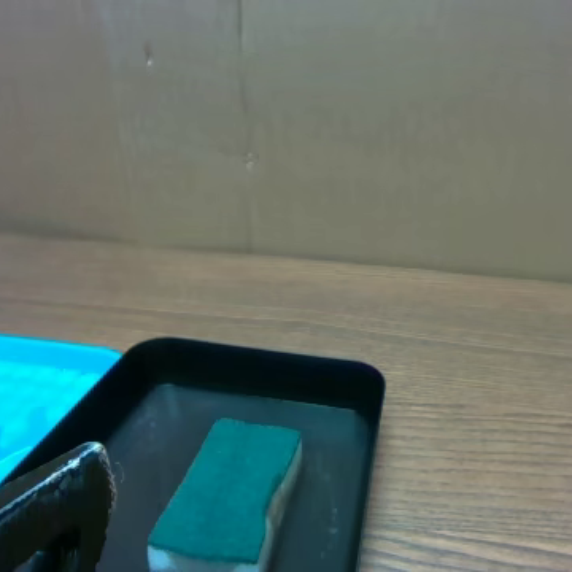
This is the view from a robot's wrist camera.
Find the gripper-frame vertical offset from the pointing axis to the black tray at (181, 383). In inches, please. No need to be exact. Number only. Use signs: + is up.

-6

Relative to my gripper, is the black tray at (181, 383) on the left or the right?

left

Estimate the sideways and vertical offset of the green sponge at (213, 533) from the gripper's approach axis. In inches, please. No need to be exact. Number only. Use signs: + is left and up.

[3, -6]

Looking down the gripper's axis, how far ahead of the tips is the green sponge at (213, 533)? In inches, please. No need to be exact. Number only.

4

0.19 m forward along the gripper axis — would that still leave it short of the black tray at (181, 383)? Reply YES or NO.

YES

